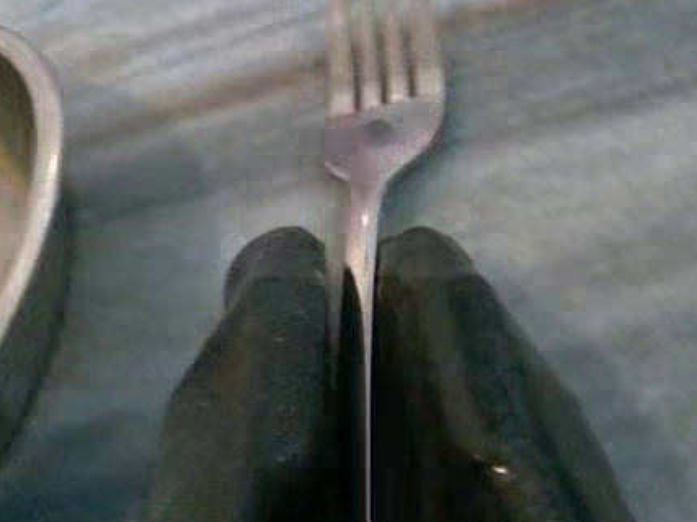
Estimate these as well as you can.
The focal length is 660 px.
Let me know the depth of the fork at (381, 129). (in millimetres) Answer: 122 mm
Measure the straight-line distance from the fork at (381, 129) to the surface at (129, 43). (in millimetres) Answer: 86 mm
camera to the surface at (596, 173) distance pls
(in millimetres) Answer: 106 mm
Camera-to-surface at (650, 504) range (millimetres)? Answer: 79 mm
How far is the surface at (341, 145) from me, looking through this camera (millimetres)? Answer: 123 mm
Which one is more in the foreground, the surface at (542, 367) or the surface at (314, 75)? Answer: the surface at (542, 367)
